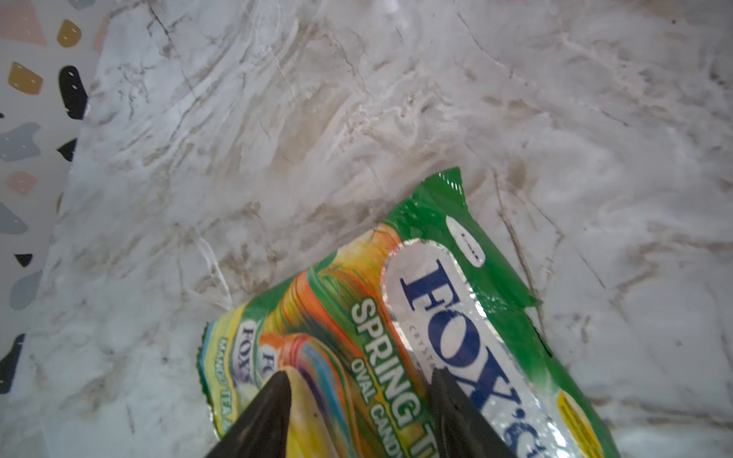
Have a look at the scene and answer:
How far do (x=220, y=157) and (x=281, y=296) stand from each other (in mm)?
113

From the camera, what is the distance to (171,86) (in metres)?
0.197

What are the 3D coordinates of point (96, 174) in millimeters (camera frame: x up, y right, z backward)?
(50, -212, -206)

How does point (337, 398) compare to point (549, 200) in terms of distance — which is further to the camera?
point (549, 200)

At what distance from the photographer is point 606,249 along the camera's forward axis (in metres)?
0.111

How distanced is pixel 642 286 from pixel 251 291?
0.188m

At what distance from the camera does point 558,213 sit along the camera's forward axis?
0.385 feet

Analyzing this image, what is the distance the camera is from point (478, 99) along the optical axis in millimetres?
134

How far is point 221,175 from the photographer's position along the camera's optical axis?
0.172 metres

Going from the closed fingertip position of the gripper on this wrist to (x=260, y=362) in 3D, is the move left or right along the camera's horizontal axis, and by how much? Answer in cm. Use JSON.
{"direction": "left", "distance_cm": 4.2}

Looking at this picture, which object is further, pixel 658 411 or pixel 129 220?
pixel 129 220

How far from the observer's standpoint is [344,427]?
9.5 cm

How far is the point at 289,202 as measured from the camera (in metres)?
0.155

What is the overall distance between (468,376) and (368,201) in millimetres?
90

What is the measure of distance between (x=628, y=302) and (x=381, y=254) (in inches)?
4.13

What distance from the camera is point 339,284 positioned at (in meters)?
0.103

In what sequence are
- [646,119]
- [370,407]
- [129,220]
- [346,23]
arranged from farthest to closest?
[129,220], [346,23], [646,119], [370,407]

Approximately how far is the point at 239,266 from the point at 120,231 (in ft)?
0.358

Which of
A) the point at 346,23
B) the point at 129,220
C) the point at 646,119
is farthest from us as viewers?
the point at 129,220

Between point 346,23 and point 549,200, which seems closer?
point 549,200

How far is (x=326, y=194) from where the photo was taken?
0.490ft

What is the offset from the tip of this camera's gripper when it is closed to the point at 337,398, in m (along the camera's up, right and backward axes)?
(-0.004, -0.008, -0.002)

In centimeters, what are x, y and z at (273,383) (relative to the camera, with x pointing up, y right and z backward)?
(-4.4, -2.9, -8.6)

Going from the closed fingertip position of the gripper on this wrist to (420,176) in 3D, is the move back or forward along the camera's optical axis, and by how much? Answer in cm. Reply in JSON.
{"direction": "forward", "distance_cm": 4.2}

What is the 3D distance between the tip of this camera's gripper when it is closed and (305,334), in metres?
0.028

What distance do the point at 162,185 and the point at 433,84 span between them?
193 mm

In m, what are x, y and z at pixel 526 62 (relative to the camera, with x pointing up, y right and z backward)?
(0.085, 0.084, -0.131)
